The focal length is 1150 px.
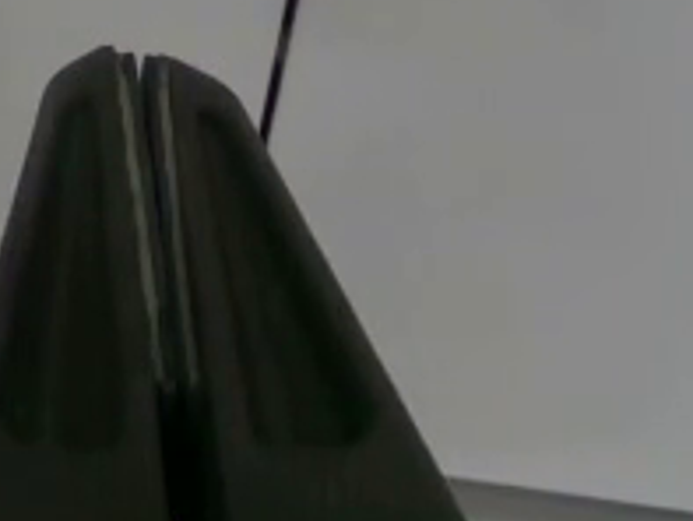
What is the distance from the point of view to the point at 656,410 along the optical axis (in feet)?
1.985

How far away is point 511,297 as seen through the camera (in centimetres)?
52.6

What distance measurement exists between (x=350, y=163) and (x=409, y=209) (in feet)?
0.125

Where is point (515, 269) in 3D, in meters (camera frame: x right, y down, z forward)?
(0.066, 0.002, 0.507)

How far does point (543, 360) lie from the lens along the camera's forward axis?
0.569m

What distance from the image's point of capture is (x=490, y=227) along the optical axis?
0.481 meters

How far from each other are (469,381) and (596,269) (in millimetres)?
108

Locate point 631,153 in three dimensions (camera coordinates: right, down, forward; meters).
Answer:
(0.097, -0.039, 0.441)

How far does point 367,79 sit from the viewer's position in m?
0.406

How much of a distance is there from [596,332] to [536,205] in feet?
0.322

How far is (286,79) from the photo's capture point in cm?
40.8

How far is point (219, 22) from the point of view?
38.4cm

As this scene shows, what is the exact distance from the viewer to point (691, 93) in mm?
414

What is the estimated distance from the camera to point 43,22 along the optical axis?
381 mm

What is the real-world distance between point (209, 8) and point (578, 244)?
7.42 inches

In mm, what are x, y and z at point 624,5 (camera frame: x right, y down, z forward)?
(83, -80, 379)
